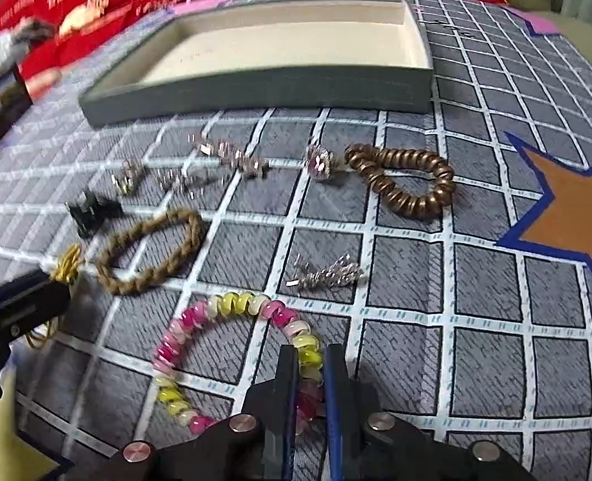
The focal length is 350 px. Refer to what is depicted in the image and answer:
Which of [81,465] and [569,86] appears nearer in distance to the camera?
[81,465]

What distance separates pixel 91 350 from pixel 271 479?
0.420 ft

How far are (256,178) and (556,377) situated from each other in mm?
184

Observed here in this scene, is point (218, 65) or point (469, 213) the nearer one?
point (469, 213)

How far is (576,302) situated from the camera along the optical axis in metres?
0.125

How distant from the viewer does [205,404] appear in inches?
4.84

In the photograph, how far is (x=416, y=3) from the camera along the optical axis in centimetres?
39.6

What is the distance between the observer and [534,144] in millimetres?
192

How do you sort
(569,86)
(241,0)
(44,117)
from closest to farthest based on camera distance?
(569,86) < (44,117) < (241,0)

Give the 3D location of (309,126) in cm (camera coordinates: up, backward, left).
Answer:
(7.4, -21.5, -0.8)

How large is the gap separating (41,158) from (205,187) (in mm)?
215

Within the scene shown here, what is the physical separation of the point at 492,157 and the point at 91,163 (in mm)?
287

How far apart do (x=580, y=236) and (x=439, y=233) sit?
0.091 m

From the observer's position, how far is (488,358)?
118 millimetres

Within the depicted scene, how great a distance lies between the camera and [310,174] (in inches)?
7.21

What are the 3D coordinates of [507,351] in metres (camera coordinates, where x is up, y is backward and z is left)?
(-0.045, -0.119, -0.089)

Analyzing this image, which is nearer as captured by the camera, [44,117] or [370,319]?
[370,319]

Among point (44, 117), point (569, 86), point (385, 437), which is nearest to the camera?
point (385, 437)

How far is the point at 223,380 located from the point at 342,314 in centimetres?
5.6

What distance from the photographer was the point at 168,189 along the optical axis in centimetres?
19.9

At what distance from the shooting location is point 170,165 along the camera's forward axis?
21.4cm

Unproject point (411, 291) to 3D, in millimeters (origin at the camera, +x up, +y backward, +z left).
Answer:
(-21, -141, -50)

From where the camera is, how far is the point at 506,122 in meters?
0.207
